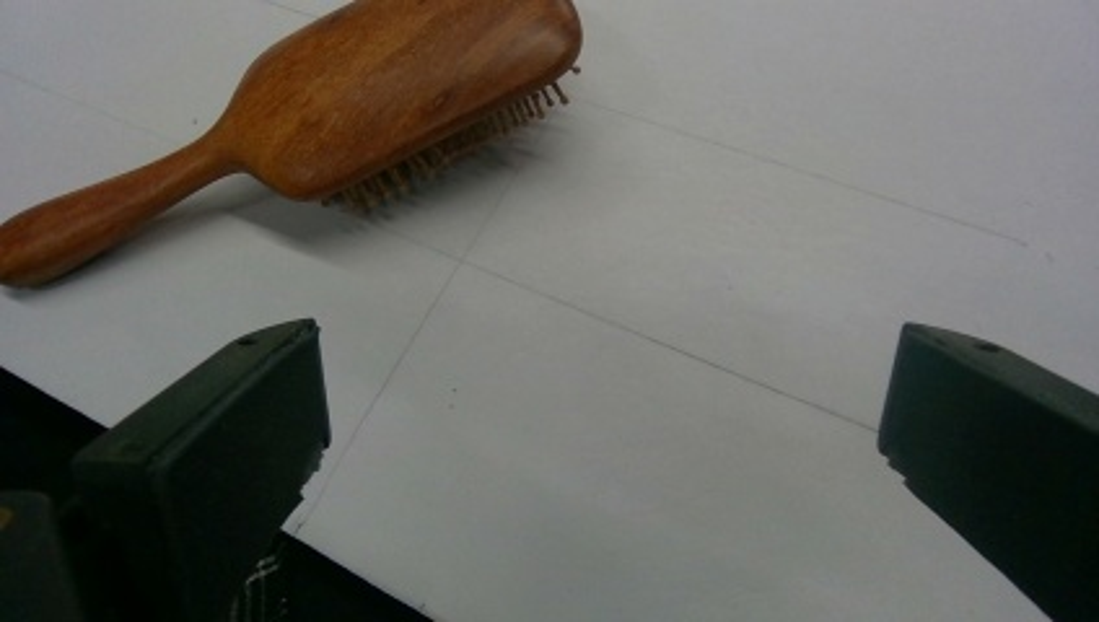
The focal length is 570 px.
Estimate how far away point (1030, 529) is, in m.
0.069
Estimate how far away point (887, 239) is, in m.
0.212
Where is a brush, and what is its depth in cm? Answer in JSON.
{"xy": [405, 79], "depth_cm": 19.4}
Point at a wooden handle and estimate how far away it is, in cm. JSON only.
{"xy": [71, 226], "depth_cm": 20.6}
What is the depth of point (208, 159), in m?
0.208
